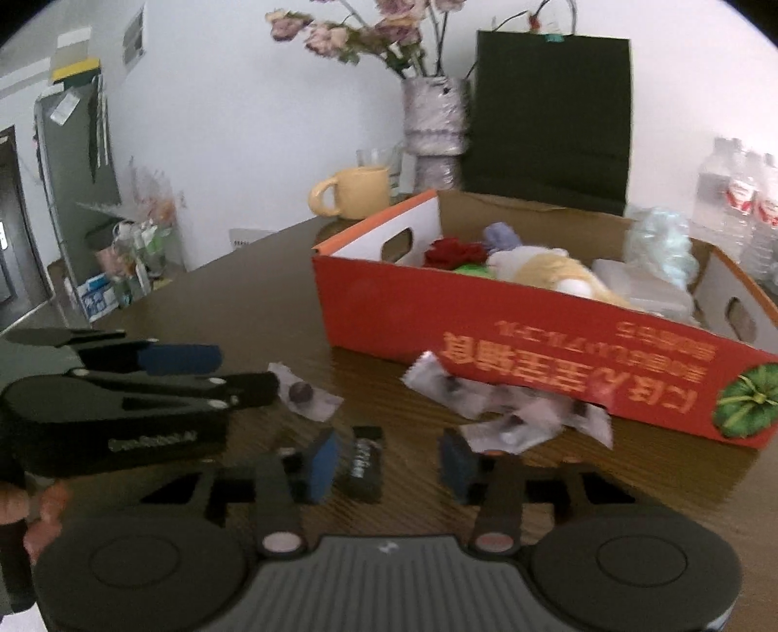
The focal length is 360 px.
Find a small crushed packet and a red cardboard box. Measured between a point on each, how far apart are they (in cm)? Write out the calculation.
Small crushed packet: pixel (306, 400), depth ~ 21.2 cm
Red cardboard box: pixel (652, 369), depth ~ 15.4 cm
Offset across the image ~ 19.0 cm
Depth offset = 21.2 - 15.4 = 5.8 cm
Straight-line distance = sqrt(offset across the image**2 + depth offset**2) = sqrt(19.0**2 + 5.8**2) = 19.9 cm
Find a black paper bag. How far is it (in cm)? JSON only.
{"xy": [552, 106], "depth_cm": 40.7}
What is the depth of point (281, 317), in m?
0.31
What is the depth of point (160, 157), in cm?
133.0
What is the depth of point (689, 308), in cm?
21.7
